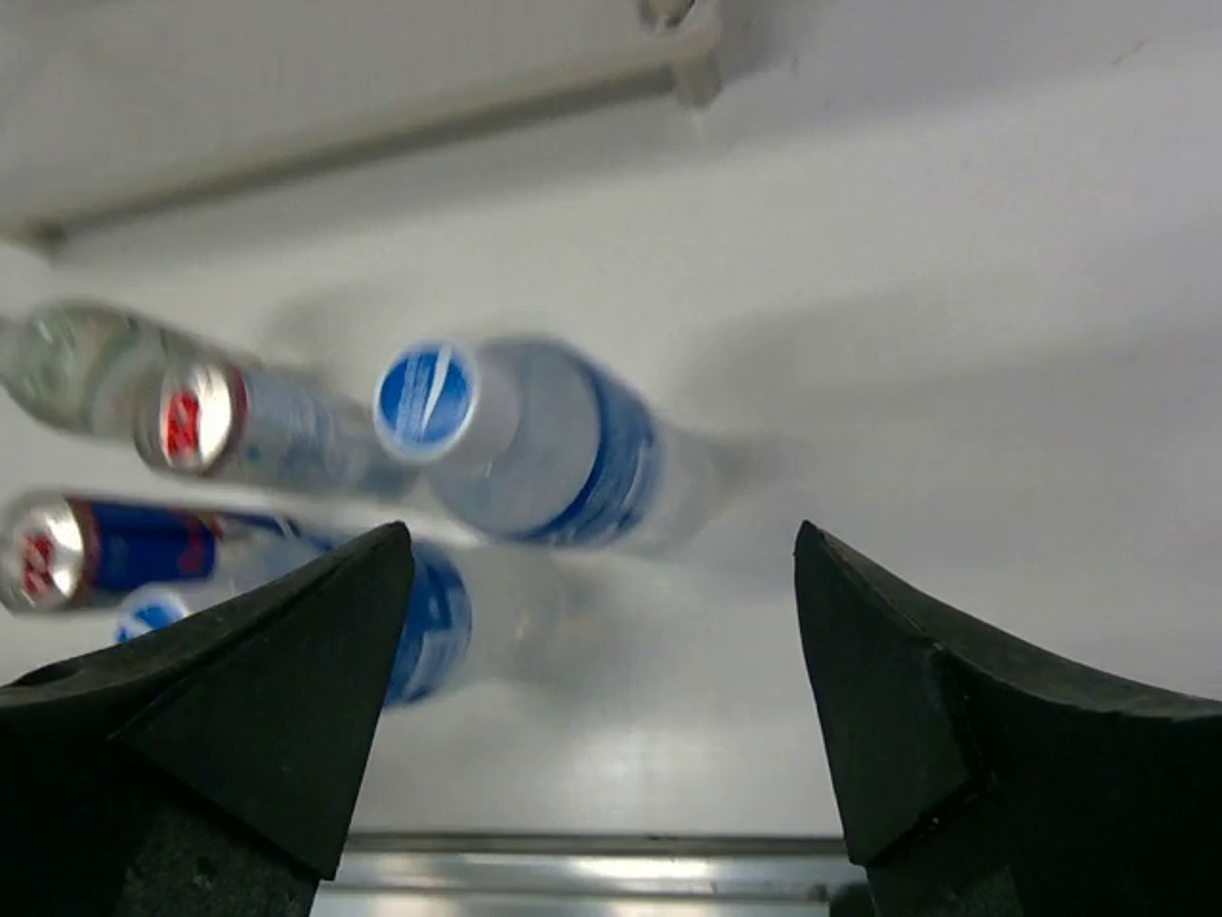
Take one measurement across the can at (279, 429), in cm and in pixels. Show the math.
True size ≈ 5.0 cm
Endpoints: (270, 489), (288, 373)
Apparent size = √((288 - 270)² + (489 - 373)²) = 117 px
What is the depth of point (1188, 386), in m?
0.310
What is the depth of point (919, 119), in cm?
35.9
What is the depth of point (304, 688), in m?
0.103
